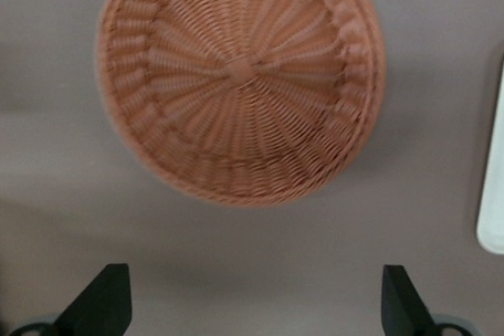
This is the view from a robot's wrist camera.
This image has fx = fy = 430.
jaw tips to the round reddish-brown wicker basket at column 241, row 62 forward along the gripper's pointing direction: 32.9cm.
